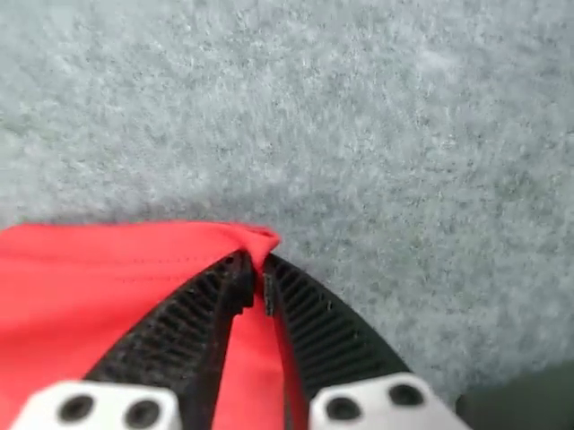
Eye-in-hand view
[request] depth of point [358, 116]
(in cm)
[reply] 15.3 centimeters
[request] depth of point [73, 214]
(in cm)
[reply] 15.3 centimeters
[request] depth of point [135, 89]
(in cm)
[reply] 15.3 centimeters
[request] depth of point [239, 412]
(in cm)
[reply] 14.5 centimeters
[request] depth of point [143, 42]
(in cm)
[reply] 15.3 centimeters
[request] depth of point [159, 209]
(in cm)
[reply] 15.3 centimeters
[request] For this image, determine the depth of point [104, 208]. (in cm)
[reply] 15.3 centimeters
